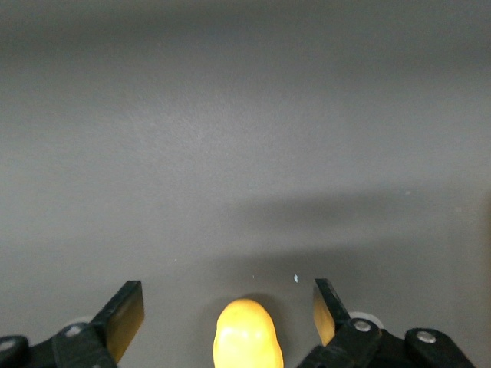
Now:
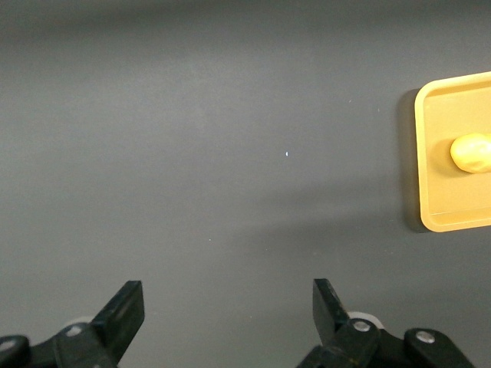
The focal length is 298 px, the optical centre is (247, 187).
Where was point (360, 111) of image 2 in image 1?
[423, 211]
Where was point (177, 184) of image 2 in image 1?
hidden
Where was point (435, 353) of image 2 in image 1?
on the gripper
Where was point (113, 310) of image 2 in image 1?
on the gripper
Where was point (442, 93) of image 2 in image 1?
out of view
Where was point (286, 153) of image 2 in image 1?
[293, 278]
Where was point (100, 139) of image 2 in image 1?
out of view
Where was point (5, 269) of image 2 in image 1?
out of view
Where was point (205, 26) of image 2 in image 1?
[161, 62]
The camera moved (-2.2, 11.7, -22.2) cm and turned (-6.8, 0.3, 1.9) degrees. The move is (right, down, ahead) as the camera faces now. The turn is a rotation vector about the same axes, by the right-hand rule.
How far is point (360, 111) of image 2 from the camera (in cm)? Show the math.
In image 1: (423, 211)
Lens distortion: small
Corrected for the turn = (423, 211) rotated by (6.8, -0.3, -1.9) degrees = (421, 170)
Parallax in x = 421 − 360 = 61 px
Pixels from centre = 421 − 247 = 174 px
Depth = (focal length × move right − pixels from centre × move ahead) / parallax = (298 × (-2.2) − 174 × (-22.2)) / 61 = (-655.6 − (-3862.8)) / 61 = 3207.2 / 61 = 52.6 cm
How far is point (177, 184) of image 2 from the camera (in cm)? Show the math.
In image 1: hidden, so can't triangulate
Depth ≈ 55.6 cm
